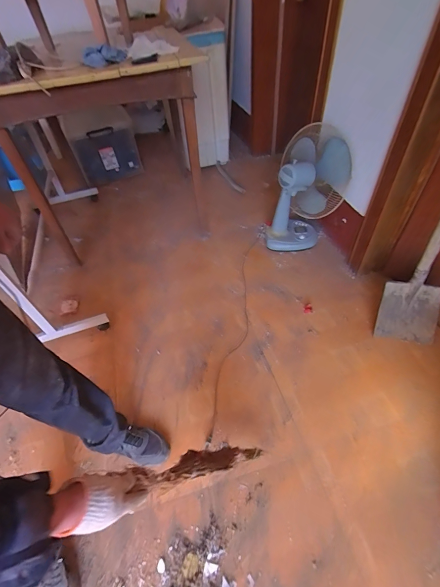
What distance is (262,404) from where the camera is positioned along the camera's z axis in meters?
1.032

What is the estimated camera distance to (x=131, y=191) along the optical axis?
209.2 cm

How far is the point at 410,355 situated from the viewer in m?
1.121

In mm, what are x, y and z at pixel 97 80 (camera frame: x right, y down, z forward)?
(-428, -740, 1007)

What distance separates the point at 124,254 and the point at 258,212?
0.846m

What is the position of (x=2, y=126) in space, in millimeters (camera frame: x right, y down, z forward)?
(-778, -596, 1032)

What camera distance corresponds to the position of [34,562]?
1.004 feet

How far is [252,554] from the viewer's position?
2.526 ft

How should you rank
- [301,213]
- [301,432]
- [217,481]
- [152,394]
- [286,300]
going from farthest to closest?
[301,213] > [286,300] > [152,394] > [301,432] > [217,481]

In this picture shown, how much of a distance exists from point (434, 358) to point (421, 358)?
0.050 meters

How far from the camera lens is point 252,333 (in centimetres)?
122.1

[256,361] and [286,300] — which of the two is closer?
[256,361]

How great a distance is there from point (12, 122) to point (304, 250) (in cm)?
133.7

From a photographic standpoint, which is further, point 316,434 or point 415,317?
point 415,317

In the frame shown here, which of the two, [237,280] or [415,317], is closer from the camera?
[415,317]

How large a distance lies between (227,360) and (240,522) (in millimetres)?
507

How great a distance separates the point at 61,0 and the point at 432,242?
191.1 cm

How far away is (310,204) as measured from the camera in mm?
1415

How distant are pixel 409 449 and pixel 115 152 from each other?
224.8 centimetres

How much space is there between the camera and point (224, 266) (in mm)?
1499

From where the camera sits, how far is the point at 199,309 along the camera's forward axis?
132.1 centimetres

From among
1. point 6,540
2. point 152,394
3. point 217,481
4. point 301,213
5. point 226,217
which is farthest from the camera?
point 226,217

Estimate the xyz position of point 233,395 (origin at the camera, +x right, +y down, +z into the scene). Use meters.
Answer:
(0.048, 0.373, 1.061)
